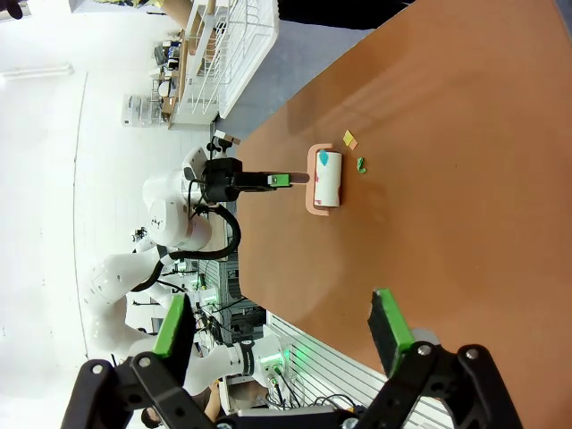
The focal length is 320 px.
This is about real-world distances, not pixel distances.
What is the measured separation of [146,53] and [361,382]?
170.15 inches

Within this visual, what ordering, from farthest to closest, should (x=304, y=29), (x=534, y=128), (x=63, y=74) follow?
(x=63, y=74) > (x=304, y=29) > (x=534, y=128)

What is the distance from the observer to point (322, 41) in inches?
85.49

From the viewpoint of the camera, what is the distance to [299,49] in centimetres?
249.6

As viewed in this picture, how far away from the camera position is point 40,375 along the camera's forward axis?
289.5 cm

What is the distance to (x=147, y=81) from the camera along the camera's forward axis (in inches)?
153.40

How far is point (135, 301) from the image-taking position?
349.3 cm

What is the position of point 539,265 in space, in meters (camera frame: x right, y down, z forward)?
(0.266, 0.047, 0.264)

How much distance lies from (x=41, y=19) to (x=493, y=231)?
14.747ft

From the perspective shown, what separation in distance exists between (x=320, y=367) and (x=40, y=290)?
12.482 ft

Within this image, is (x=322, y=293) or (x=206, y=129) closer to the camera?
(x=322, y=293)

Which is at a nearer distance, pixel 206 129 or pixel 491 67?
pixel 491 67

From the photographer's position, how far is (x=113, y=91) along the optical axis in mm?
3658

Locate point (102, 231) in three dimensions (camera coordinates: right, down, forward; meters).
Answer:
(-2.257, 0.125, 3.527)

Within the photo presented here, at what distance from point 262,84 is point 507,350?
3.449 meters

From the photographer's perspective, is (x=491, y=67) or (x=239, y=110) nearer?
(x=491, y=67)

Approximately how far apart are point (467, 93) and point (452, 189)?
12.6 cm

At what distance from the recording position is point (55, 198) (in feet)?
10.689

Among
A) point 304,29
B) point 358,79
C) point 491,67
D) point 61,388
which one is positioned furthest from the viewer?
point 61,388

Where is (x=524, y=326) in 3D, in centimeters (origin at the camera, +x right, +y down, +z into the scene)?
(26.2, 11.7, 27.6)

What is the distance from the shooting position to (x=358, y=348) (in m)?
0.561

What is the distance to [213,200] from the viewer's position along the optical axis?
661 mm

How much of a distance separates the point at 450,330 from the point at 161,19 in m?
4.114
